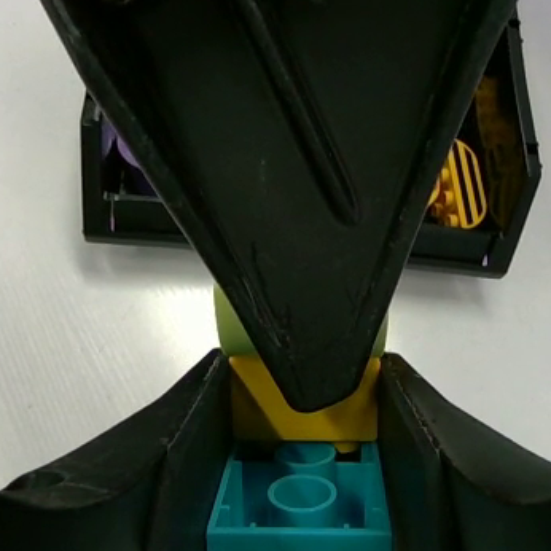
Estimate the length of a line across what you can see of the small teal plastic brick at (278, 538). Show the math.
Actual size ~ 3.0 cm
Edge pixels: (207, 538), (390, 538)
Size in the image = 390 - 207 = 183 px
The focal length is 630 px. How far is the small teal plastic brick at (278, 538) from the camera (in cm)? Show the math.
Depth = focal length * actual size / size in the image = 630 * 3.0 / 183 = 10.3 cm
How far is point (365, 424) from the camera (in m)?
0.130
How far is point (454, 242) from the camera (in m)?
0.359
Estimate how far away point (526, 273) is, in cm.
40.6
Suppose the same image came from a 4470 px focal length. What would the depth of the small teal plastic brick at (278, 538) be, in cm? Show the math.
Depth = focal length * actual size / size in the image = 4470 * 3.0 / 183 = 73.3 cm
